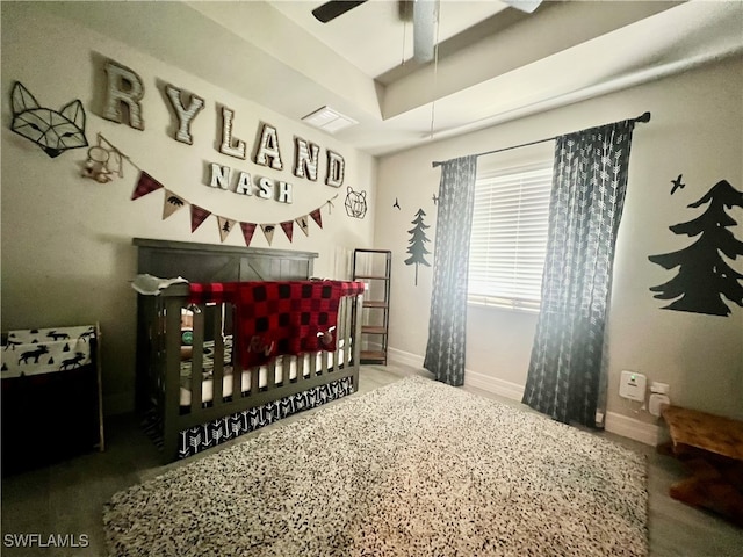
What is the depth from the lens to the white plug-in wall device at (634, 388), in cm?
178.5
